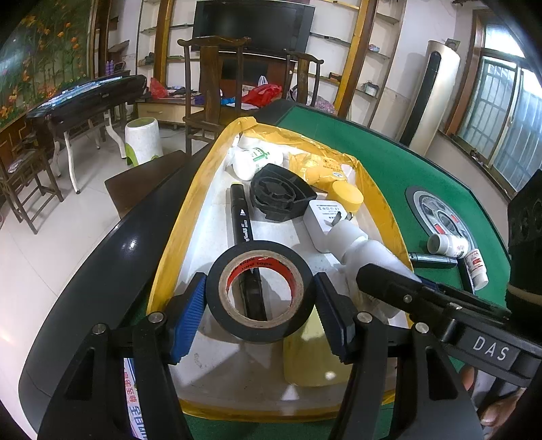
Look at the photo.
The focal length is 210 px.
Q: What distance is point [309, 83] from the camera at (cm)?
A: 179
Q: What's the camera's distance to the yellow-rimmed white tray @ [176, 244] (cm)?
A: 12
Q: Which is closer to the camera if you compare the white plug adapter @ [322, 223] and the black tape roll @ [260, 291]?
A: black tape roll
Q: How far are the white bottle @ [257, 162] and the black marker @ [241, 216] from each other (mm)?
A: 68
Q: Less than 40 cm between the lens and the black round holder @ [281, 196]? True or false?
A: True
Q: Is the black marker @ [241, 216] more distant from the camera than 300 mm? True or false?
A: False
